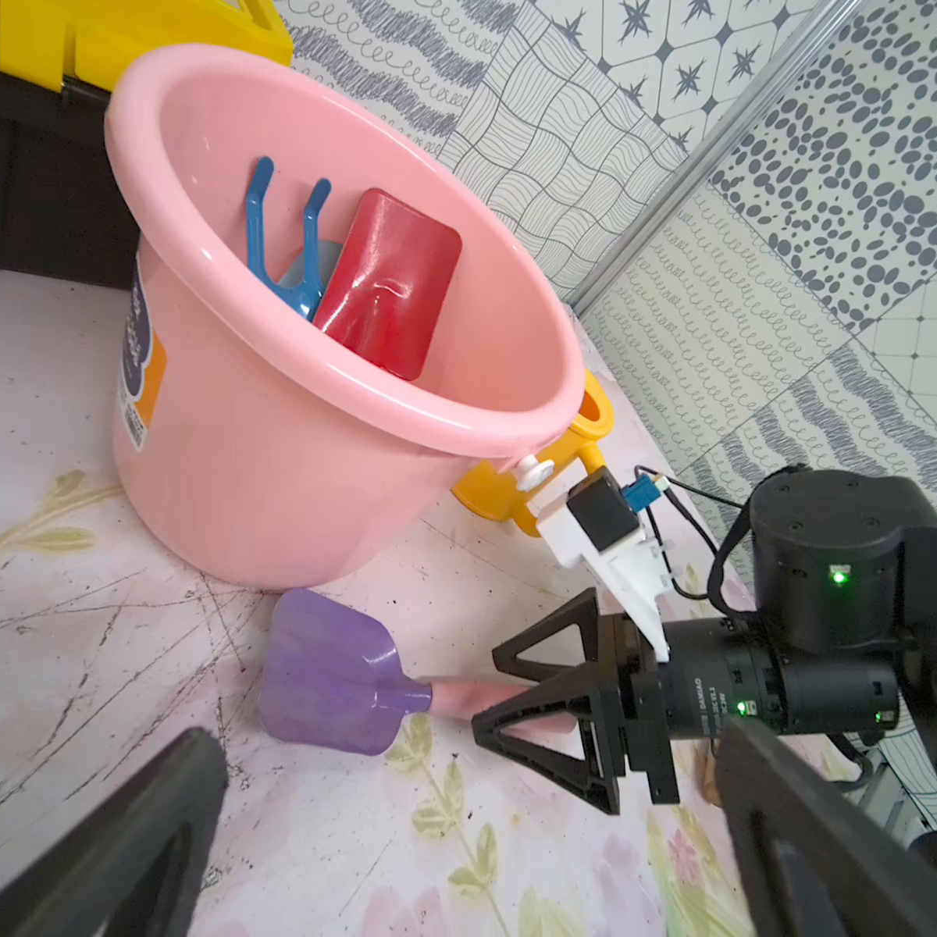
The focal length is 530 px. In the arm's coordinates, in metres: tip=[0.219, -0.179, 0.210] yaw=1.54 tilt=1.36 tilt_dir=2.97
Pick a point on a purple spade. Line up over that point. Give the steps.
Purple spade: pixel (342, 694)
Spot straight below the gripper: (195, 934)
Offset right in the picture ≈ 0.032 m
Offset up in the picture ≈ 0.087 m
Picture right, in the arm's axes = (cos(yaw), sin(yaw)) = (cos(1.54), sin(1.54)) = (0.031, 1.000)
Picture up, in the arm's axes = (-sin(yaw), cos(yaw)) = (-1.000, 0.031)
Move = offset right · picture right + offset up · picture up = 0.032 · (0.031, 1.000) + 0.087 · (-1.000, 0.031) = (-0.086, 0.035) m
Goal = tip + move = (0.219, -0.179) + (-0.086, 0.035) = (0.133, -0.144) m
Length of the move = √((-0.086)² + 0.035²) = 0.093 m
Lined up already (within 0.02 m)? 0.093 ≥ 0.02, so no
